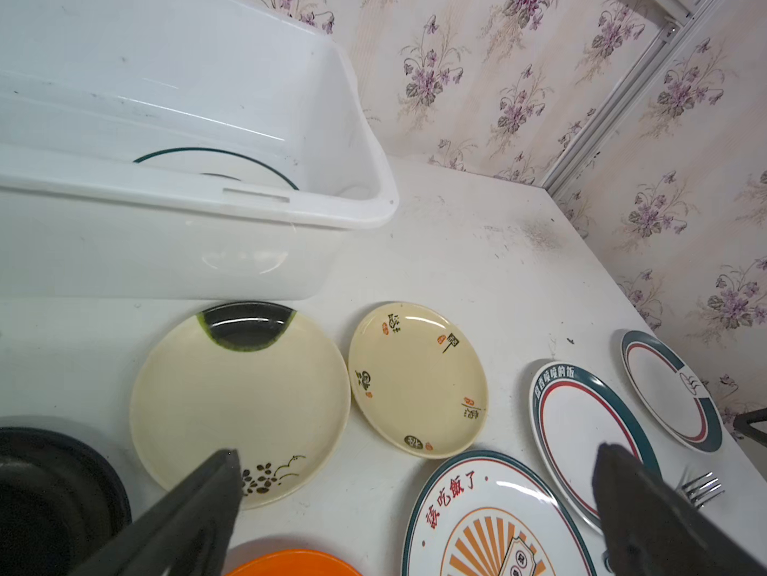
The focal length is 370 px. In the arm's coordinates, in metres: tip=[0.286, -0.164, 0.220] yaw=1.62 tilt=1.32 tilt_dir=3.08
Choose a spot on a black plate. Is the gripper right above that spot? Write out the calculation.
Black plate: pixel (3, 501)
Spot straight below the gripper: below the image
Offset right in the image ≈ -0.152 m
Offset up in the image ≈ 0.030 m
Image right, in the arm's axes = (cos(yaw), sin(yaw)) = (cos(1.62), sin(1.62)) = (-0.049, 0.999)
Image up, in the arm's axes = (-sin(yaw), cos(yaw)) = (-0.999, -0.049)
Move = offset right × image right + offset up × image up = -0.152 × (-0.049, 0.999) + 0.030 × (-0.999, -0.049) = (-0.023, -0.153) m
Target = tip + move = (0.286, -0.164) + (-0.023, -0.153) = (0.263, -0.317) m
Length of the move = √((-0.023)² + (-0.153)²) = 0.155 m
Lined up (within 0.02 m)? 0.155 ≥ 0.02, so no
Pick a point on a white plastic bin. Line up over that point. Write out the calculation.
White plastic bin: pixel (104, 243)
Spot straight below the gripper: below the image
Offset right in the image ≈ -0.162 m
Offset up in the image ≈ 0.148 m
Image right, in the arm's axes = (cos(yaw), sin(yaw)) = (cos(1.62), sin(1.62)) = (-0.049, 0.999)
Image up, in the arm's axes = (-sin(yaw), cos(yaw)) = (-0.999, -0.049)
Move = offset right × image right + offset up × image up = -0.162 × (-0.049, 0.999) + 0.148 × (-0.999, -0.049) = (-0.140, -0.169) m
Target = tip + move = (0.286, -0.164) + (-0.140, -0.169) = (0.146, -0.333) m
Length of the move = √((-0.140)² + (-0.169)²) = 0.219 m
Lined up before the move (within 0.02 m)? 0.219 ≥ 0.02, so no
